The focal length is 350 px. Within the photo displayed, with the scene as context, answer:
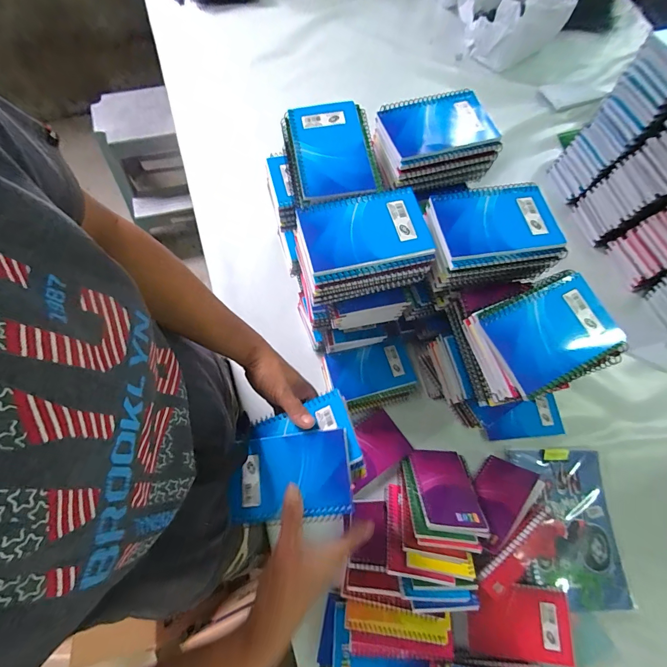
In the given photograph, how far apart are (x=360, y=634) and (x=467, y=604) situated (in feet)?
0.47

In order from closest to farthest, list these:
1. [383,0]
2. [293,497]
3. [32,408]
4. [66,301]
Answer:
[32,408]
[66,301]
[293,497]
[383,0]

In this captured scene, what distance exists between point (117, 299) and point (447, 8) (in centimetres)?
113.7

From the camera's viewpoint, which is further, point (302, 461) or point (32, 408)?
point (302, 461)

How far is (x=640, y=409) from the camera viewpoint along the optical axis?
61.8 centimetres

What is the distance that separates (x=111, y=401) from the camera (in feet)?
0.69

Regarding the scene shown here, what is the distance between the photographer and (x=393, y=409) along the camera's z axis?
58.3cm

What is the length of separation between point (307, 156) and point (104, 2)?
1839mm

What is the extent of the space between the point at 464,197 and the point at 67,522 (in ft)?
1.41

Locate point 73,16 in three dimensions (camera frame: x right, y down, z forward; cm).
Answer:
(-108.3, -132.0, 146.8)

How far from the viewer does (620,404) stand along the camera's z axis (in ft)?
2.07

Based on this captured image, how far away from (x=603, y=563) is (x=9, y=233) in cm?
76.4

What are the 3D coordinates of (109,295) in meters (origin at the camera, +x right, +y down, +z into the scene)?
(-0.145, -0.025, 0.228)

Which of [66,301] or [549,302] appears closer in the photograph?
[66,301]

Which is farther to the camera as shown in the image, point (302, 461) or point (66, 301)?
point (302, 461)

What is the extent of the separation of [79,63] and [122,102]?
21.26 inches

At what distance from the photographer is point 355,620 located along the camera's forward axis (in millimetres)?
456

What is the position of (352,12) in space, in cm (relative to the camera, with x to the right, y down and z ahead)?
(5.1, -84.7, 93.1)

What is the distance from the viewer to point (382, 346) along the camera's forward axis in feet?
1.89

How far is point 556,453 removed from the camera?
56.4 centimetres

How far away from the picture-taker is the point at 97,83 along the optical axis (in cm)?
162.1

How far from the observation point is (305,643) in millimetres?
504

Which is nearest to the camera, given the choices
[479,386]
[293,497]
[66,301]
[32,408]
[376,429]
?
[32,408]
